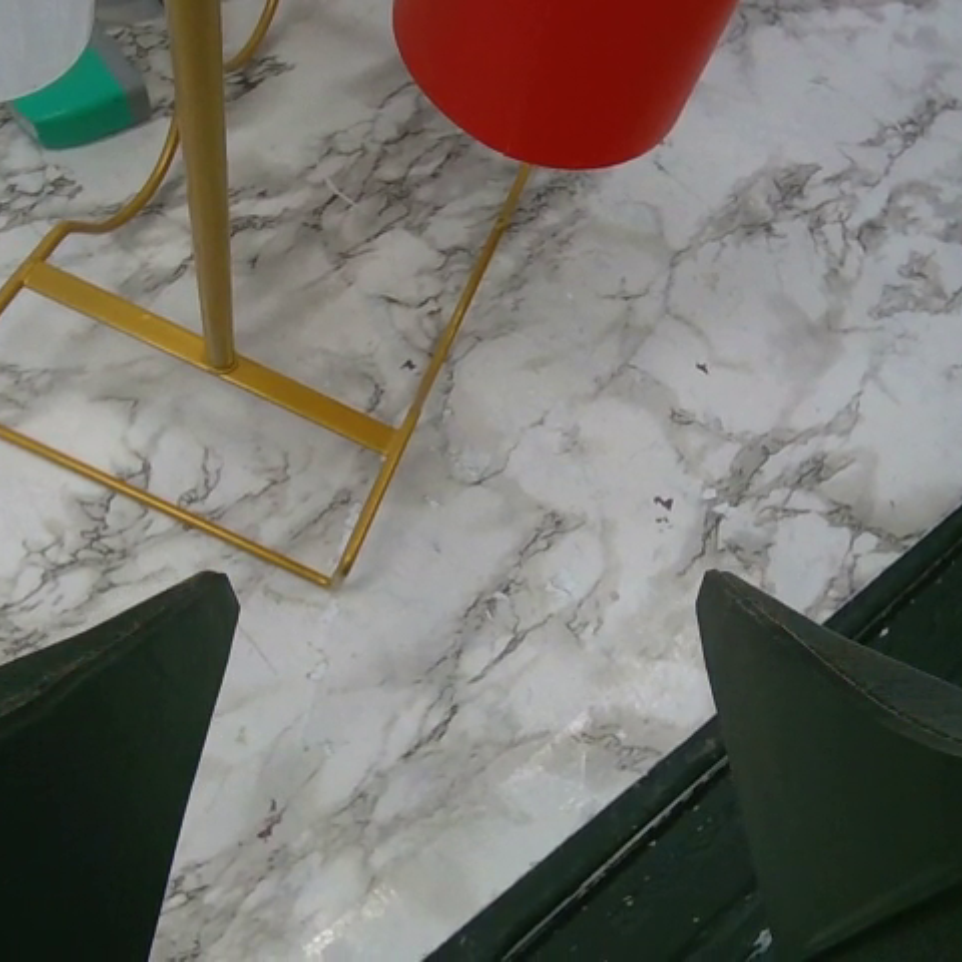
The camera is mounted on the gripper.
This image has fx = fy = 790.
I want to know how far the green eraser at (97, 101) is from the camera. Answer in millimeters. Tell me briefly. Depth: 337 mm.
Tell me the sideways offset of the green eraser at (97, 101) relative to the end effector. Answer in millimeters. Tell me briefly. I'd say 169 mm left.
